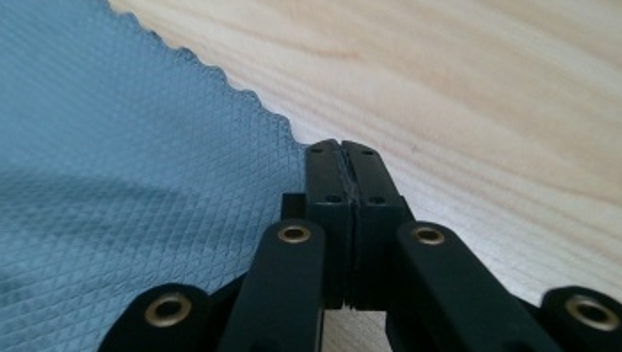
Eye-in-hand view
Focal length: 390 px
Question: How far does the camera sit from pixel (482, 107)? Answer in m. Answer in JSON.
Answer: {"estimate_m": 0.141}

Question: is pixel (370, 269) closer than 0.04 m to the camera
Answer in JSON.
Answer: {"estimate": false}

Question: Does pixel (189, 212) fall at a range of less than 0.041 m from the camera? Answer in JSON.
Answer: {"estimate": false}

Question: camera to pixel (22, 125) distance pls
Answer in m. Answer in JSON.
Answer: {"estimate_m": 0.110}

